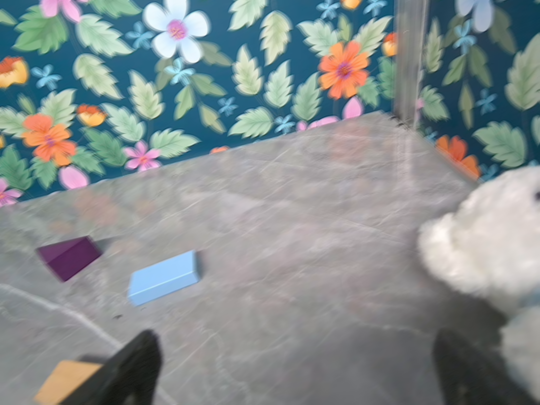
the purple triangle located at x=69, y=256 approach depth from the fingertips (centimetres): 17.8
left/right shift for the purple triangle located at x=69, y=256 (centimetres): left by 23.4
